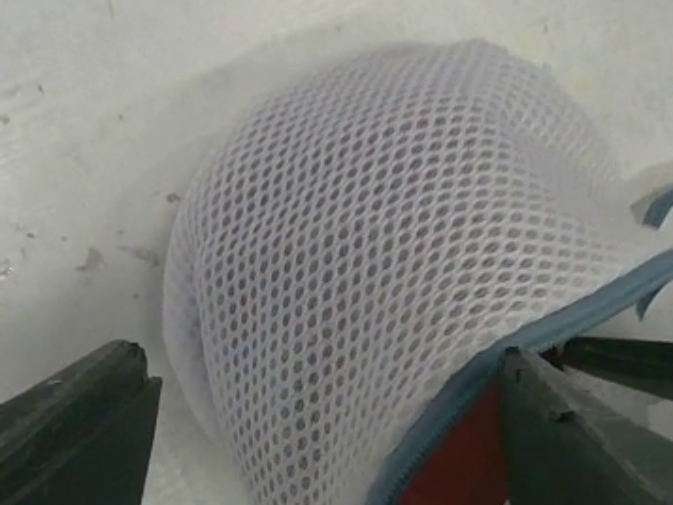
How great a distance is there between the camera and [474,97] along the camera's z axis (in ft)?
0.627

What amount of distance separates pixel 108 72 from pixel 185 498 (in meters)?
0.140

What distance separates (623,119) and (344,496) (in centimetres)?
24.4

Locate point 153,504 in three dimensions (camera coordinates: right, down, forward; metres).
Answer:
(-0.059, 0.081, 0.262)

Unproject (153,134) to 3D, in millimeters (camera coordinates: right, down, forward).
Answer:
(-59, -38, 264)

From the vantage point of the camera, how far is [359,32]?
294 millimetres

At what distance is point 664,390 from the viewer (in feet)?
0.788

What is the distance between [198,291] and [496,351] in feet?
0.259

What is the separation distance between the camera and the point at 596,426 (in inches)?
3.92

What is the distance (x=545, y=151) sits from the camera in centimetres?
19.2

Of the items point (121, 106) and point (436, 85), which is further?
point (121, 106)

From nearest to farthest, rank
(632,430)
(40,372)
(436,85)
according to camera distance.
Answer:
(632,430) < (436,85) < (40,372)

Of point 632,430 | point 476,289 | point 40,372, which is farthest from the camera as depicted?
point 40,372

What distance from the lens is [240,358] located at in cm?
18.1

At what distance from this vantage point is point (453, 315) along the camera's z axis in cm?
15.5

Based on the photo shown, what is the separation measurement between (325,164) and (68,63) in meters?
0.114

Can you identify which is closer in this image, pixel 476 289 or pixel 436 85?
pixel 476 289

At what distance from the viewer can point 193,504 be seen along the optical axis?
26.8 cm

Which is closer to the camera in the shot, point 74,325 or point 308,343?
point 308,343

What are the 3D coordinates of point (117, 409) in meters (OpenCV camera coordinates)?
(-0.034, 0.025, 0.127)

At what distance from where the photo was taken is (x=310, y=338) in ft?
0.562

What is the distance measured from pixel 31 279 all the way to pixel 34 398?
5.75 inches
